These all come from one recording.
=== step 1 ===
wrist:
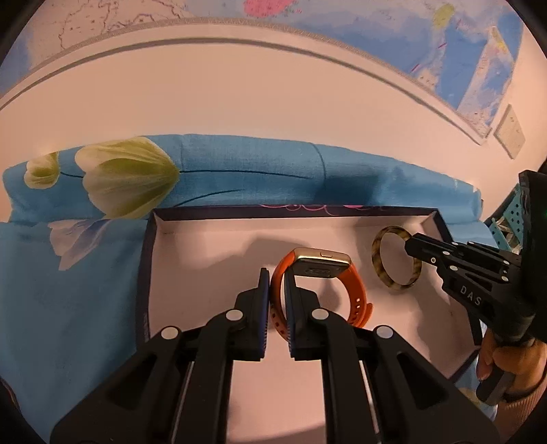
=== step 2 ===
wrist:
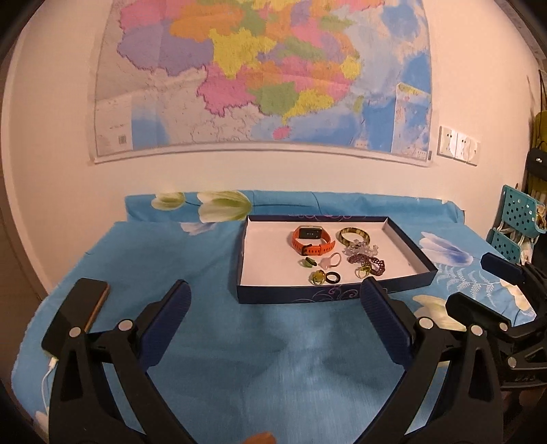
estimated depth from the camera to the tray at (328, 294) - 24.2cm
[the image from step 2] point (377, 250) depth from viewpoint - 34.3cm
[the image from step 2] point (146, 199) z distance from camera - 44.4cm
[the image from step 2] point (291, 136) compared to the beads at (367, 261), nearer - The beads at (367, 261)
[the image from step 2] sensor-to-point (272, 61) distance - 34.8cm
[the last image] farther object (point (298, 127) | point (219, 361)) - Point (298, 127)
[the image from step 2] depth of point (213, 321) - 21.5cm
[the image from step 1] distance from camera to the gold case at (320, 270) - 13.0cm
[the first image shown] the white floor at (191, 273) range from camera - 14.2cm
